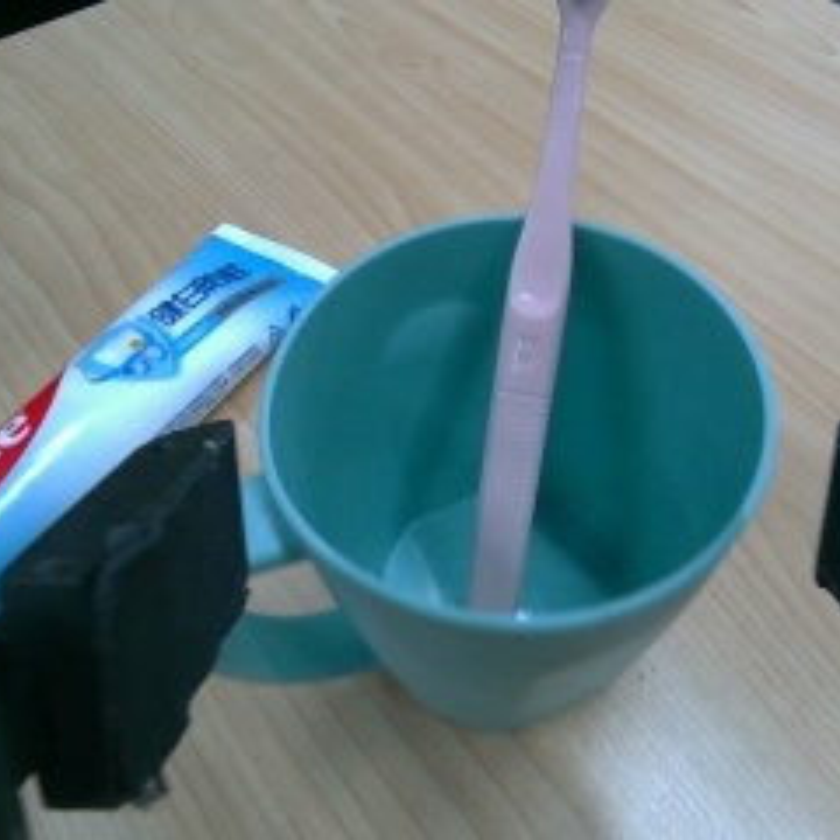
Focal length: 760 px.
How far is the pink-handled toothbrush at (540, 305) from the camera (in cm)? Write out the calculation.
Actual size ≈ 1.1 cm
Endpoints: (509, 300), (564, 309)
Size in pixels = sqrt((564 - 509)^2 + (309 - 300)^2) = 56 px
Depth = focal length * actual size / size in pixels = 760 * 1.1 / 56 = 14.9 cm
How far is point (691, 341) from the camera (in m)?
0.15
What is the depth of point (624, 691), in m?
0.20
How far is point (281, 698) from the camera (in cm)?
20.0
